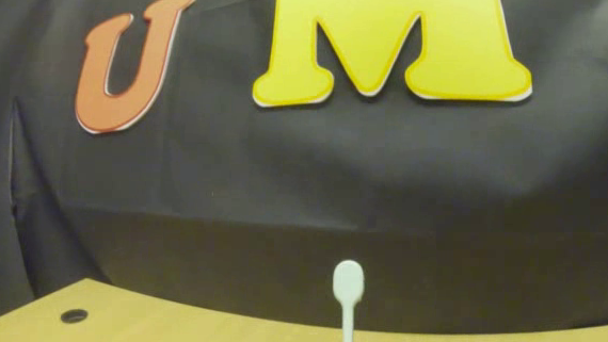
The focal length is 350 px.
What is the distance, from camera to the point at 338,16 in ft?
1.305

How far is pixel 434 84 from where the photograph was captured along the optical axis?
35.6 centimetres

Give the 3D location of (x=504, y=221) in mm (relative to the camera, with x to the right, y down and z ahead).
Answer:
(225, 59, 338)

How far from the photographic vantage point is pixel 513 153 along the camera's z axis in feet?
1.072

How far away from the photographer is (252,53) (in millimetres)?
447

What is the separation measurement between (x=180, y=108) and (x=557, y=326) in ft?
2.144

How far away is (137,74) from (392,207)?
48.5 cm

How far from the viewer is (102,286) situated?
1.899 feet

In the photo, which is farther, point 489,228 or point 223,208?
point 223,208

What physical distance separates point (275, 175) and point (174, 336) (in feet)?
0.983

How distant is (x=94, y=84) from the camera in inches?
22.24

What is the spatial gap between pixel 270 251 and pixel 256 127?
186mm

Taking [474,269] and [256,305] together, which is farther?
[256,305]

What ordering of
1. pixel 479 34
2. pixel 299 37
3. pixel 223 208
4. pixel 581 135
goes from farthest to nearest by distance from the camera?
1. pixel 223 208
2. pixel 299 37
3. pixel 479 34
4. pixel 581 135

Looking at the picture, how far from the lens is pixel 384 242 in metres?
0.391

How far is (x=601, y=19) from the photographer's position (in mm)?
265

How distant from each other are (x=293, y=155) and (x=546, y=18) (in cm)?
37.4

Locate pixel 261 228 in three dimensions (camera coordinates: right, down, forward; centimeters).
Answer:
(-5.6, 8.4, 44.4)

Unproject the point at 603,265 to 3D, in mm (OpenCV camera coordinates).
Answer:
(375, 122, 295)

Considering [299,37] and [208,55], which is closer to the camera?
[299,37]

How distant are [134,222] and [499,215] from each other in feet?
1.757

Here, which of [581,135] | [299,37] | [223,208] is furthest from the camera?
[223,208]

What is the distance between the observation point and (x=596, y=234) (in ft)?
0.967
